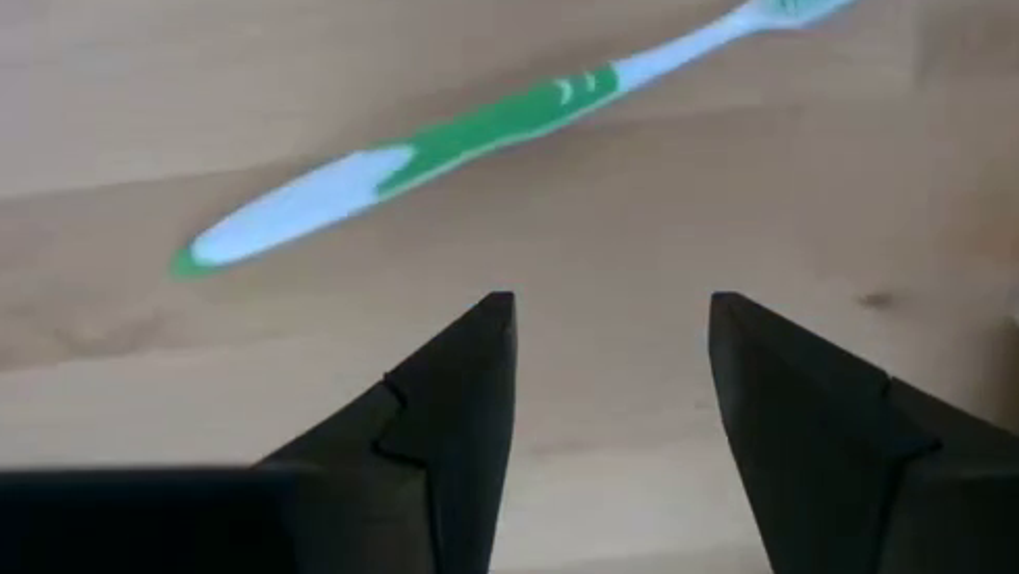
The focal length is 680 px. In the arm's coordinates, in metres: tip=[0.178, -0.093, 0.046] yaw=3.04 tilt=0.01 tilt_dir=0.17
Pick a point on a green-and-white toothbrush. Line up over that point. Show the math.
Green-and-white toothbrush: at (541, 105)
Where the gripper would land: (603, 191)
Error right in the picture ≈ -0.014 m
Error up in the picture ≈ 0.023 m
Picture right, in the arm's axes = (cos(yaw), sin(yaw)) = (cos(3.04), sin(3.04)) = (-0.995, 0.101)
Picture up, in the arm's axes = (-sin(yaw), cos(yaw)) = (-0.101, -0.995)
Move = error right × picture right + error up × picture up = -0.014 × (-0.995, 0.101) + 0.023 × (-0.101, -0.995) = (0.012, -0.024) m
New position = tip + move = (0.178, -0.093) + (0.012, -0.024) = (0.190, -0.117) m
Length of the move = √(0.012² + (-0.024)²) = 0.027 m
Lined up already (within 0.02 m)? 0.027 ≥ 0.02, so no
